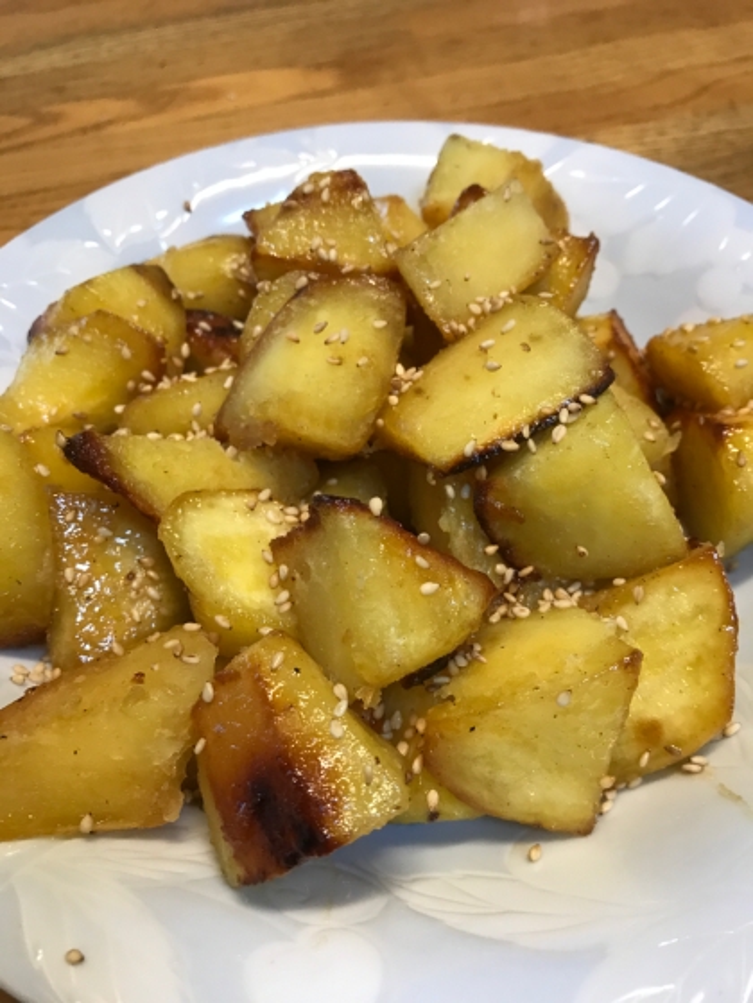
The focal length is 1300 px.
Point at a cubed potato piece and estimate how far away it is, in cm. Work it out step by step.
Position in the image: (185, 468)
Edge pixels: (69, 459), (316, 477)
Size in pixels = √((316 − 69)² + (477 − 459)²) = 248 px
Physical size ≈ 4.8 cm
Depth = focal length × physical size / size in pixels = 1300 × 4.8 / 248 = 25.2 cm
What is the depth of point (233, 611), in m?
0.23
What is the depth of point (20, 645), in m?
0.25
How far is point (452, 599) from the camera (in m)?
0.23
